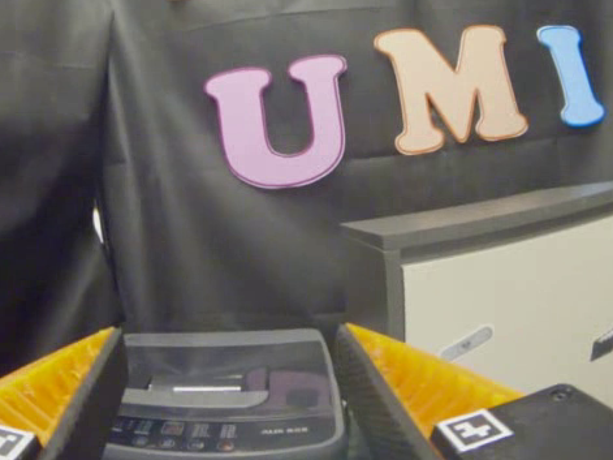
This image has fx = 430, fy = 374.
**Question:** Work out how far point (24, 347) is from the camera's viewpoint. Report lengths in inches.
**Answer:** It's 21.6 in away.

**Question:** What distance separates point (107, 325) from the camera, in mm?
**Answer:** I'd estimate 758 mm.

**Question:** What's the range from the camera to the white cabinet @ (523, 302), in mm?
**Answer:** About 372 mm.

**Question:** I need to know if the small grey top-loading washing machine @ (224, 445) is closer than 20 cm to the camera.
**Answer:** no

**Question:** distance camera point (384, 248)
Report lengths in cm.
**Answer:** It's roughly 36.5 cm from the lens.

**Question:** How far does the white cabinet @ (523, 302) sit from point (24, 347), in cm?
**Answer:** Roughly 68.2 cm.

